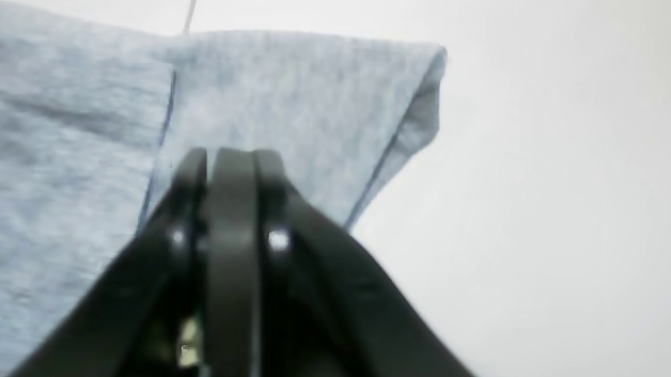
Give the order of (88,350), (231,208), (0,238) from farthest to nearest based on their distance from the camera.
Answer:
1. (0,238)
2. (231,208)
3. (88,350)

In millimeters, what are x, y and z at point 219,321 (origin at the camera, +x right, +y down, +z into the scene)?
(-18, 21, 88)

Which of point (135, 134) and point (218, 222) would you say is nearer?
point (218, 222)

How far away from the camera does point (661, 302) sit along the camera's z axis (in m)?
0.24

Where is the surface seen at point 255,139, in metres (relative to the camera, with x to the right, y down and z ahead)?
(-0.030, -0.018, 0.213)

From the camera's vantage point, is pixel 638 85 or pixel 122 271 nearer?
pixel 122 271

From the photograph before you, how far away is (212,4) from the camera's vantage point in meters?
0.24

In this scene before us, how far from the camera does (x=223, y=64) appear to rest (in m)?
0.22

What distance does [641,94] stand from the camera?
0.25 m

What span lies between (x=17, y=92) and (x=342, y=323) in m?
0.17

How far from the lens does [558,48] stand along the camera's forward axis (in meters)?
0.25

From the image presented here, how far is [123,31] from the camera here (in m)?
0.21

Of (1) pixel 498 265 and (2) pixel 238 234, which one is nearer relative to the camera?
(2) pixel 238 234

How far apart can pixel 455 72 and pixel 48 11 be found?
165 millimetres

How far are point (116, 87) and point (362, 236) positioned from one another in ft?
0.35

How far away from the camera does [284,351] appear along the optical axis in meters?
0.09

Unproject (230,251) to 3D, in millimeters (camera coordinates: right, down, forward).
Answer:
(-16, 10, 89)

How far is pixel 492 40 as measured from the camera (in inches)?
9.83

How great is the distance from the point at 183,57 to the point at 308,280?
149mm

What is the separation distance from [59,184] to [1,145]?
25mm

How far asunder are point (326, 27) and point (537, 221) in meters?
0.11

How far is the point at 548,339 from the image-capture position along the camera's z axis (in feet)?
0.76

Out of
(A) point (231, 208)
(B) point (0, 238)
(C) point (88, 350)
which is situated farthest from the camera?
(B) point (0, 238)
